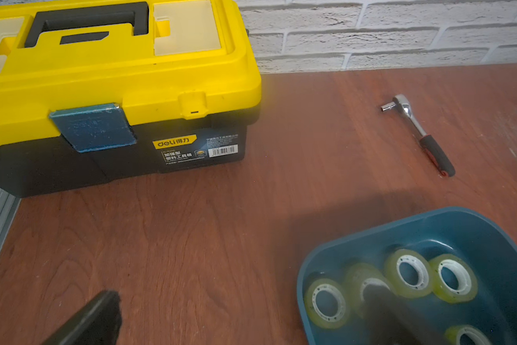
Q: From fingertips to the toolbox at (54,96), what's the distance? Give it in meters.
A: 0.257 meters
